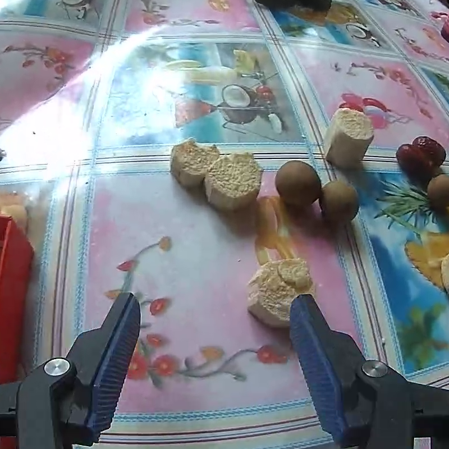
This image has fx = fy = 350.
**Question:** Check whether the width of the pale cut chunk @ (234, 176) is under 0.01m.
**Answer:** No

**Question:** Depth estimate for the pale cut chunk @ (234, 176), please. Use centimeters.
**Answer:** 17.1cm

